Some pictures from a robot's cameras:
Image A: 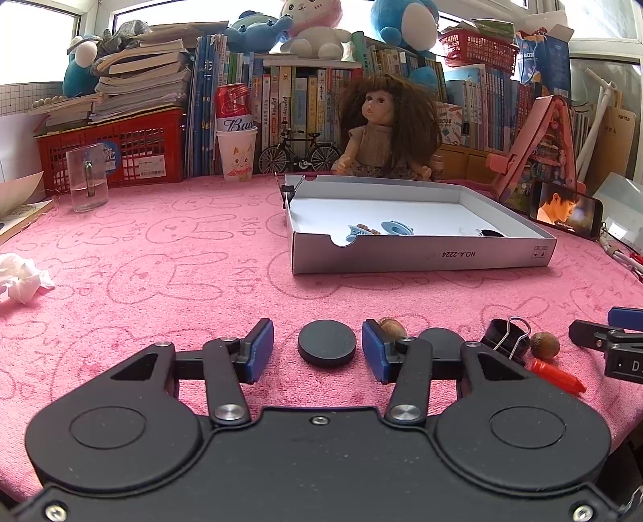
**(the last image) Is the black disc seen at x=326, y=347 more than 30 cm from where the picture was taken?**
No

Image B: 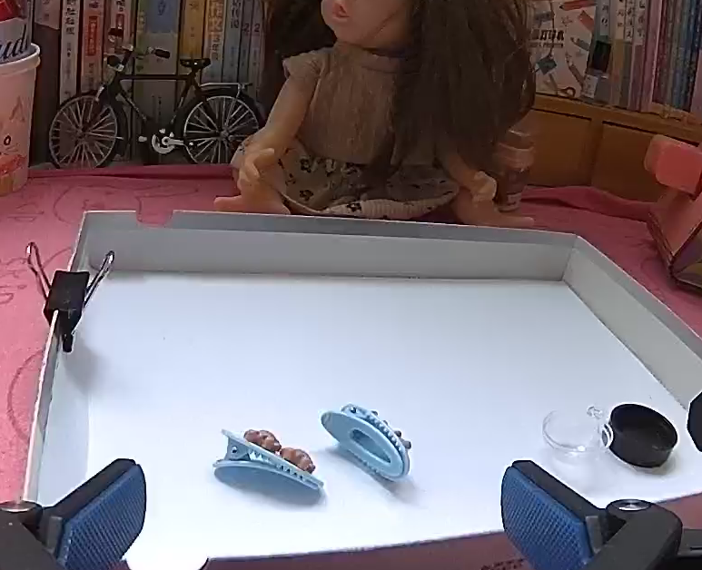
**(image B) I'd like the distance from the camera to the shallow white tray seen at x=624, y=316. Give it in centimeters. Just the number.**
37.5

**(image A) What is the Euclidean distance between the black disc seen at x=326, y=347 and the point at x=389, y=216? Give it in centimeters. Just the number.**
26.2

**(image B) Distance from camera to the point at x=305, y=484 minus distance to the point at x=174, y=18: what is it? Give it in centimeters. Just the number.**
-27.6

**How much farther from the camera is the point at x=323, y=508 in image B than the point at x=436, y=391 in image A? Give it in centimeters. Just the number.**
8.6

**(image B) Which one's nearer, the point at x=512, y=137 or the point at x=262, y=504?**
point at x=262, y=504

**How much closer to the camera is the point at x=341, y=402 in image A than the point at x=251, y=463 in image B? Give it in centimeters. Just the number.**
9.0

